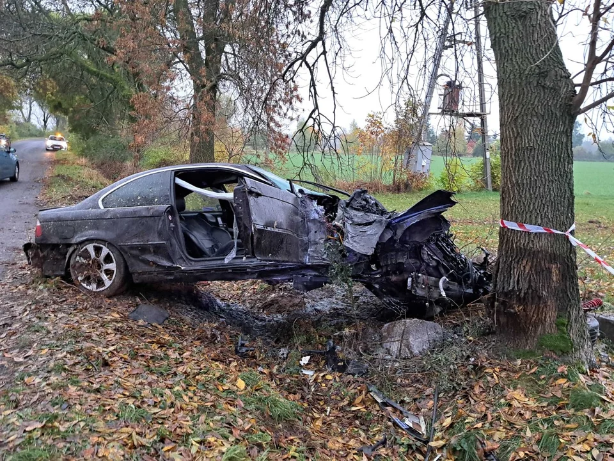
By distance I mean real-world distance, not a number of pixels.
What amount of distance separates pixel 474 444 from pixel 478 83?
3.98m

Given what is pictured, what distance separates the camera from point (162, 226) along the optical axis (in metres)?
5.41

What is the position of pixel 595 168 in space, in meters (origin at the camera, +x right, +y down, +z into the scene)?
(18.47, -3.99, 29.92)

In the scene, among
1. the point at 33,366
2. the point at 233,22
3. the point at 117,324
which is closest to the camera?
the point at 33,366

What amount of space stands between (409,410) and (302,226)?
2206mm

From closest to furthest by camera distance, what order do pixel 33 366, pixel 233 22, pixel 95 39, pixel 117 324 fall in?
pixel 33 366
pixel 117 324
pixel 233 22
pixel 95 39

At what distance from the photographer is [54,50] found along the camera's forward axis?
17.3m

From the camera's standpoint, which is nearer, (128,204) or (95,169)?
(128,204)

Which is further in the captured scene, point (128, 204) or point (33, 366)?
point (128, 204)

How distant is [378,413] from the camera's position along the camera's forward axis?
430 centimetres

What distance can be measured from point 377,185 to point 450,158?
535 inches

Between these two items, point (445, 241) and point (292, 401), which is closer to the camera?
point (292, 401)

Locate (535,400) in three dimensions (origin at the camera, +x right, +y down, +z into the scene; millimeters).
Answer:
(1953, 1455, 4008)

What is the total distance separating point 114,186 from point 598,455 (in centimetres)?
562

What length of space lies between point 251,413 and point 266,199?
213 cm

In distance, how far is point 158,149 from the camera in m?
17.7

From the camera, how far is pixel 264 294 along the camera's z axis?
7.29m

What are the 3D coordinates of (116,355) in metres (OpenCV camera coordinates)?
(-1.78, 1.16, 4.37)

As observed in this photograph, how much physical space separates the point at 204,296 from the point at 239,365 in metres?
1.98

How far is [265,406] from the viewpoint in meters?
4.01

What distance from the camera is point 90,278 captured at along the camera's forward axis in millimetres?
5672

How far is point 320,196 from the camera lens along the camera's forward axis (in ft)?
19.3

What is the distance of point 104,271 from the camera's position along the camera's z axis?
562cm
